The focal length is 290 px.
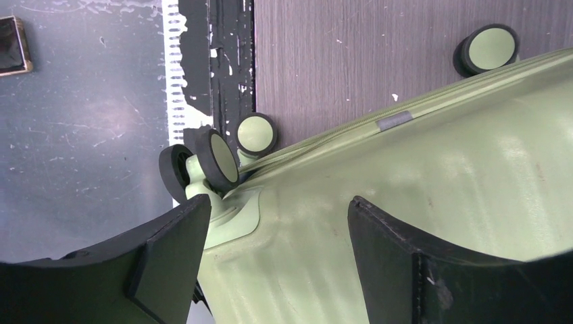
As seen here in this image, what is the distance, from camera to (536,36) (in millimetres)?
365

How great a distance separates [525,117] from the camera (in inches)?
6.98

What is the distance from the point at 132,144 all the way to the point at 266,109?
0.214m

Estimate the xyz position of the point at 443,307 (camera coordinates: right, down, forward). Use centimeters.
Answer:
(3.5, 3.1, 6.2)

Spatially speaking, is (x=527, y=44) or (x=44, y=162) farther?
(x=44, y=162)

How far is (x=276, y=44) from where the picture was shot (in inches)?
15.84

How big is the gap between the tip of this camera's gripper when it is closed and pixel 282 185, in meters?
0.071

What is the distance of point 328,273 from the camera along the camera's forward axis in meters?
0.203

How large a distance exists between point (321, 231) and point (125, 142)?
372 mm

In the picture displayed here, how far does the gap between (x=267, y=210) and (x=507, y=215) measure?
153mm

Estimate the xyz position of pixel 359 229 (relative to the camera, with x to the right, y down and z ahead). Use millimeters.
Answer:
(33, 28, 128)

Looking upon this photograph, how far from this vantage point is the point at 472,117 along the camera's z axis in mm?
194

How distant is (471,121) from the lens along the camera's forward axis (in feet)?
0.629

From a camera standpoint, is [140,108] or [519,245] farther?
[140,108]

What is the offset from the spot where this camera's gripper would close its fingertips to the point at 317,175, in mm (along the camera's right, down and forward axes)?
(28, -11, 62)

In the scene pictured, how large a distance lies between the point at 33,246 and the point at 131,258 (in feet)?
1.898

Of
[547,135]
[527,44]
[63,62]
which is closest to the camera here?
[547,135]

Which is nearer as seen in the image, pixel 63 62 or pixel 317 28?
pixel 317 28

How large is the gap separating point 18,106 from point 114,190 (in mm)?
201

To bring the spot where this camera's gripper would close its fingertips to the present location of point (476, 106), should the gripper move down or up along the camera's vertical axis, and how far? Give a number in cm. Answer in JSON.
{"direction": "up", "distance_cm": 6.1}

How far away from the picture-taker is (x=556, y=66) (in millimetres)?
222

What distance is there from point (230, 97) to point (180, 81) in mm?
77

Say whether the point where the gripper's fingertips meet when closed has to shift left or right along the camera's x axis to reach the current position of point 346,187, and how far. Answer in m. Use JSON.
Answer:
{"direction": "right", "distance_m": 0.046}

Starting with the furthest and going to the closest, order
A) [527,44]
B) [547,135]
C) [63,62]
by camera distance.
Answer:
[63,62] → [527,44] → [547,135]

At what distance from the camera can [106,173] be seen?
1.495 feet

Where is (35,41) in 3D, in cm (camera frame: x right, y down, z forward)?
(-37.4, -18.8, 43.7)

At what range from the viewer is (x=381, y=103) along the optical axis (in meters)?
0.398
